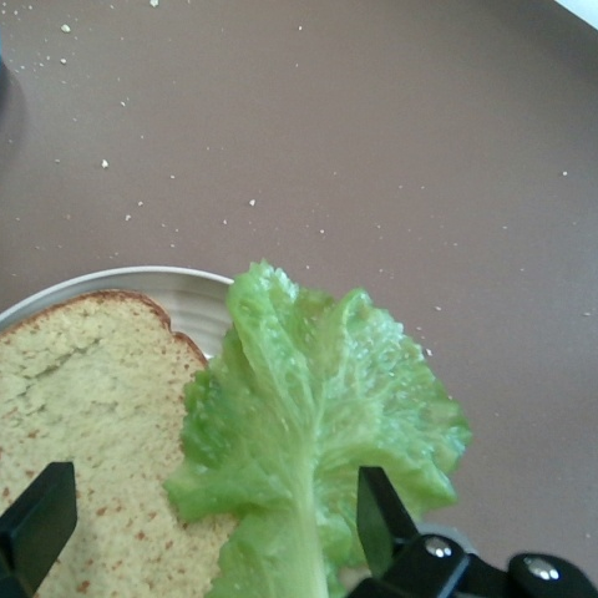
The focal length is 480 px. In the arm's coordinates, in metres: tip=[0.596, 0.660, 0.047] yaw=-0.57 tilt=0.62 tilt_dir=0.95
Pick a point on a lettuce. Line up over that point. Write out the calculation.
Lettuce: pixel (317, 391)
Spot straight below the gripper: (221, 482)
Offset right in the picture ≈ 0.035 m
Offset up in the picture ≈ 0.030 m
Picture right, in the arm's axes = (cos(yaw), sin(yaw)) = (cos(-0.57), sin(-0.57)) = (0.842, -0.540)
Picture up, in the arm's axes = (-sin(yaw), cos(yaw)) = (0.540, 0.842)
Move = offset right × picture right + offset up × picture up = 0.035 × (0.842, -0.540) + 0.030 × (0.540, 0.842) = (0.046, 0.006) m
Target = tip + move = (0.596, 0.660) + (0.046, 0.006) = (0.642, 0.666) m
Distance to move = √(0.046² + 0.006²) = 0.046 m
Already lined up (within 0.02 m)? 0.046 ≥ 0.02, so no
